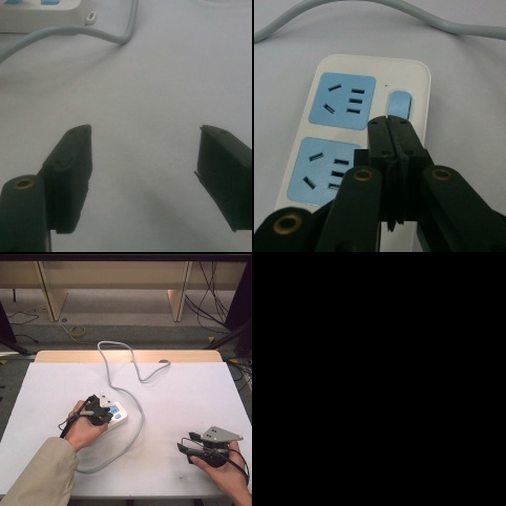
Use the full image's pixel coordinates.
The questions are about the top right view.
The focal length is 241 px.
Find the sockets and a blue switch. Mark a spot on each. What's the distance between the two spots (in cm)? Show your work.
Sockets: pixel (342, 101), depth ≈ 14.0 cm
Blue switch: pixel (400, 103), depth ≈ 13.6 cm
Difference in the image plane ≈ 3.3 cm
Depth difference = 14.0 - 13.6 = 0.4 cm
Distance = sqrt(difference in the image plane^2 + depth difference^2) = sqrt(3.3^2 + 0.4^2) = 3.3 cm
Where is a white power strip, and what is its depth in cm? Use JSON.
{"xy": [355, 131], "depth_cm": 13.2}
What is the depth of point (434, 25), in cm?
18.8
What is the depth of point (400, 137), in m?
0.089
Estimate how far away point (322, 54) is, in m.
0.193
